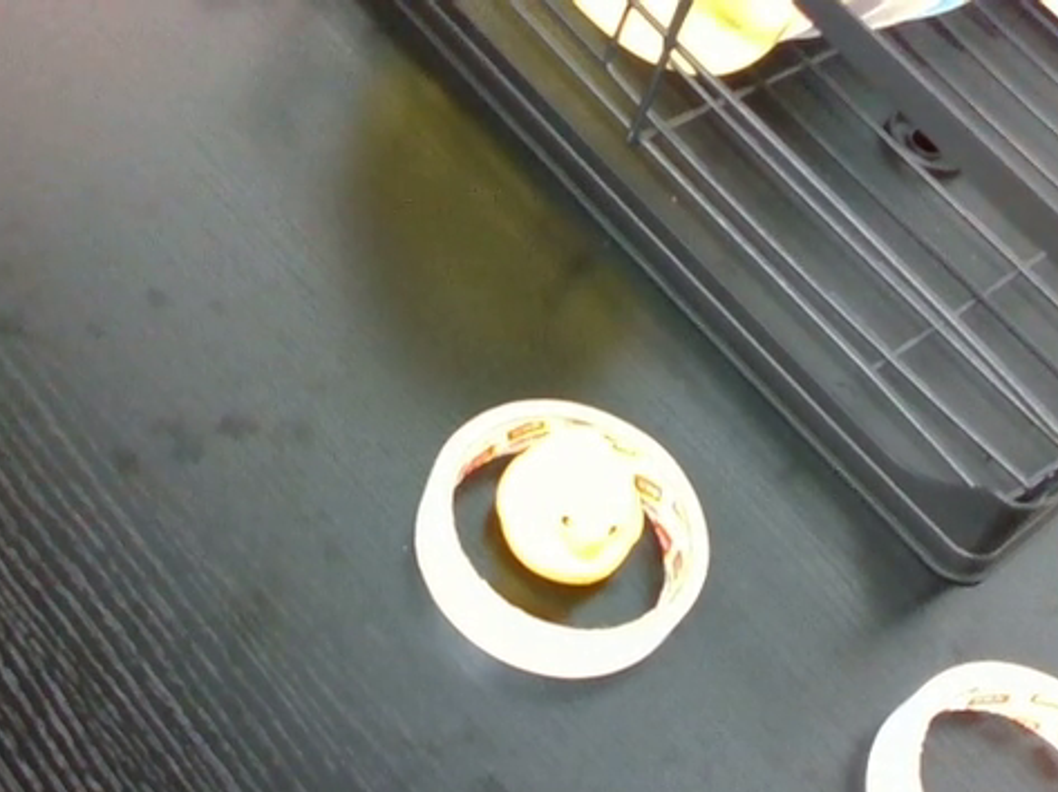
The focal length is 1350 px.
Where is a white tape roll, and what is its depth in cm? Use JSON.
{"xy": [553, 649], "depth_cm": 42.0}
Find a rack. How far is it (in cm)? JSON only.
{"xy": [971, 256], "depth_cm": 57.8}
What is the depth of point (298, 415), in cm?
44.7
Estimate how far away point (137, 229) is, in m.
0.463
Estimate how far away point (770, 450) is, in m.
0.501
